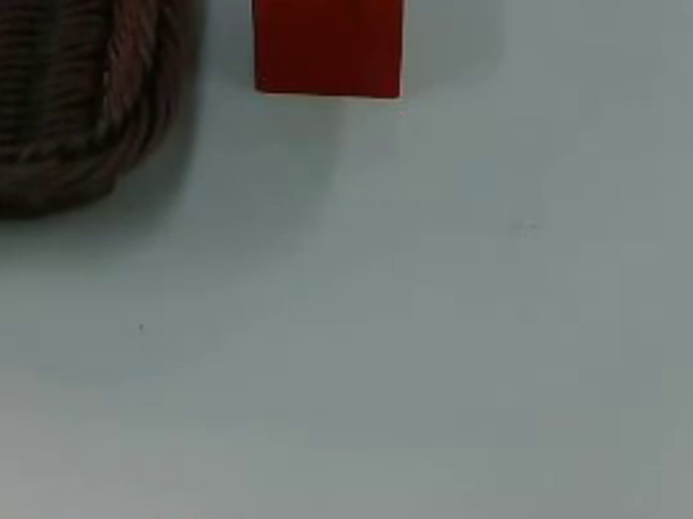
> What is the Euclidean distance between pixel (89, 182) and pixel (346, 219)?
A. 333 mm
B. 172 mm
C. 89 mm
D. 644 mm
C. 89 mm
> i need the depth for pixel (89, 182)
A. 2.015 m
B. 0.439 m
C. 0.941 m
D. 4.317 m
B. 0.439 m
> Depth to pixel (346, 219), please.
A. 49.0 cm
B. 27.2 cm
A. 49.0 cm
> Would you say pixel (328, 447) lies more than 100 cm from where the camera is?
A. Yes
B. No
B. No
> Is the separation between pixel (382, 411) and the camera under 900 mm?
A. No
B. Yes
B. Yes
